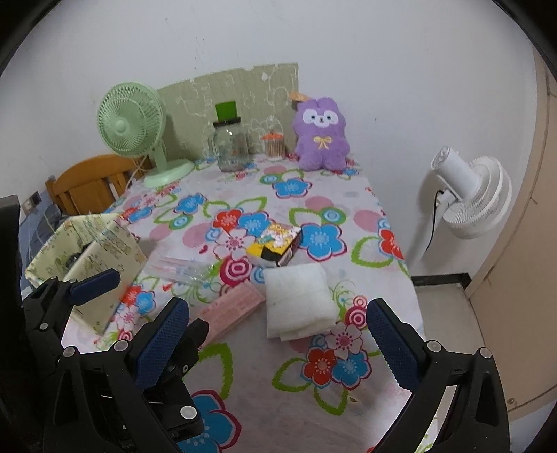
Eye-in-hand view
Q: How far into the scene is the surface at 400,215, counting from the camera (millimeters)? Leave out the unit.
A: 731
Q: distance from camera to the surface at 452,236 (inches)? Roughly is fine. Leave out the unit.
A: 30
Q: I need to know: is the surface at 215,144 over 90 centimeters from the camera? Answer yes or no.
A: no
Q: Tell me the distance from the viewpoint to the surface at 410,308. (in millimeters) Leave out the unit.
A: 213
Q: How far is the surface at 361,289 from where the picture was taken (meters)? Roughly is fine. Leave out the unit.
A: 0.24
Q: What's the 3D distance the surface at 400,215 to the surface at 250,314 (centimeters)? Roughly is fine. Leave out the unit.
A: 73
